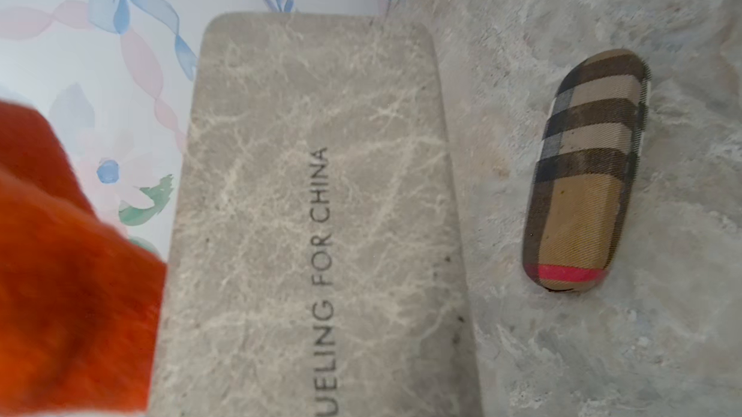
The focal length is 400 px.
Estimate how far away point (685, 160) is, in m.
0.25
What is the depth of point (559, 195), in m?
0.28
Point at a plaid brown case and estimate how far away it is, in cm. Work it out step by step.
Location: (586, 167)
Edge pixels: (557, 290), (614, 50)
Apparent span = √((614 − 557)² + (290 − 50)²) = 247 px
True span ≈ 16.1 cm
Depth = focal length × true span ÷ apparent span = 400 × 16.1 ÷ 247 = 26.1 cm
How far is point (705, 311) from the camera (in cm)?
22.5
